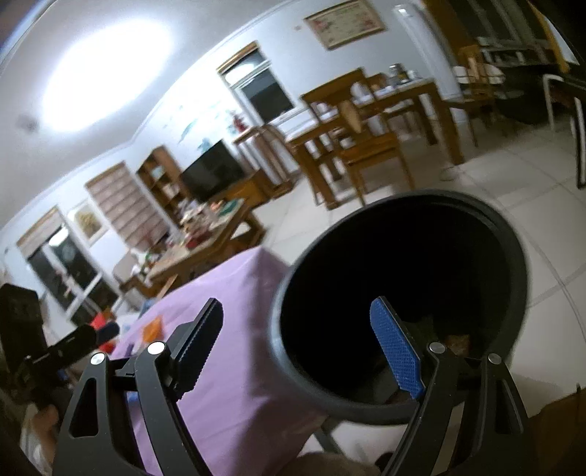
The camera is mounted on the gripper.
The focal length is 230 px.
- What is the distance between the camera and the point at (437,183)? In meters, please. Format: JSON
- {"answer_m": 1.442}
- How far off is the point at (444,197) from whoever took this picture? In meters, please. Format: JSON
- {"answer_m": 0.230}
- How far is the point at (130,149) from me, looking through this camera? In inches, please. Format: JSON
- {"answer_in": 138.6}
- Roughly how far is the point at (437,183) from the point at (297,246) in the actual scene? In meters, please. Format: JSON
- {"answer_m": 1.251}
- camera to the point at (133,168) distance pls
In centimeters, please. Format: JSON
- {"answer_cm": 355.9}
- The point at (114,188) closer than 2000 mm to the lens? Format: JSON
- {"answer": false}
